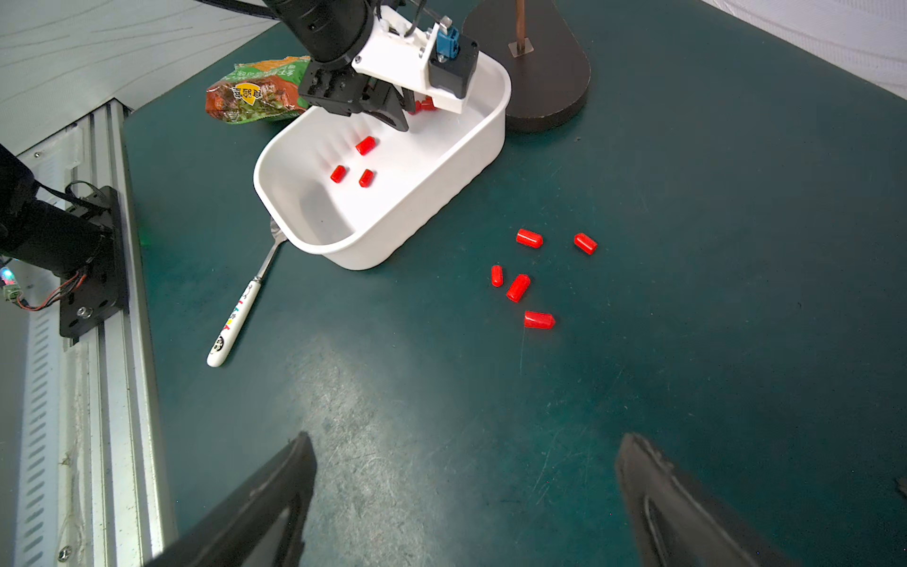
How big is the gap between the gripper tips and the snack bag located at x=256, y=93? [mm] Roughly is fine. Don't use digits.

four hundred forty-nine millimetres

